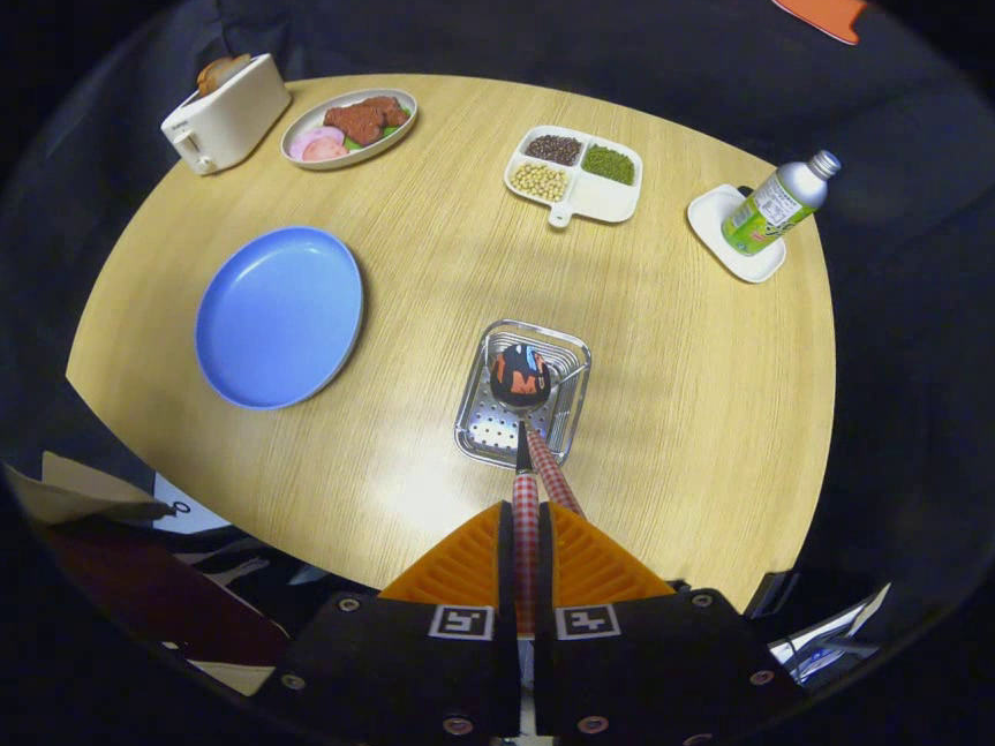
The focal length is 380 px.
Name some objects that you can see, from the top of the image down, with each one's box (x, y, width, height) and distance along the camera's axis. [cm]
brown meat: [324, 105, 60, 40], 37.6 cm
white divided tray: [504, 126, 139, 102], 38.0 cm
green bottle: [722, 151, 120, 105], 25.7 cm
white divided tray: [687, 184, 99, 100], 39.8 cm
blue plate: [196, 227, 167, 182], 32.2 cm

